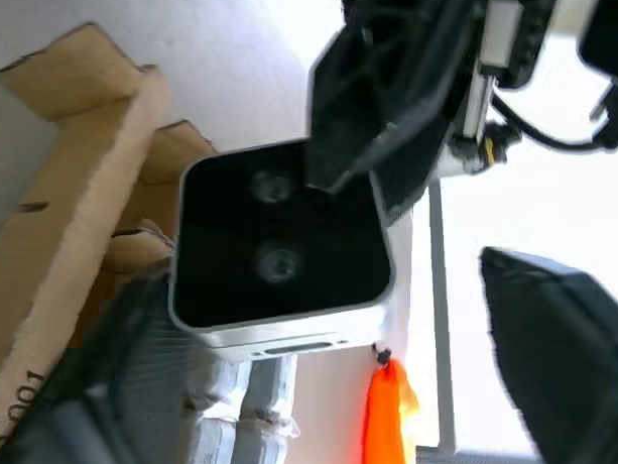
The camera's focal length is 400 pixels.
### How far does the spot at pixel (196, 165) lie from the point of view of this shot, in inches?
Looks like 3.8 in.

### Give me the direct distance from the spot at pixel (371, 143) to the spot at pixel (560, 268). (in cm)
Around 4.3 cm.

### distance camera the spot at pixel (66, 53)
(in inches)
The spot at pixel (66, 53) sits about 4.6 in away.

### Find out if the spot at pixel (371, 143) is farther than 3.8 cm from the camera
yep

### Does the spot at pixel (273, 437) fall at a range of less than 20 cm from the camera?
yep

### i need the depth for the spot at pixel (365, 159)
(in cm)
Looks like 8.7 cm.

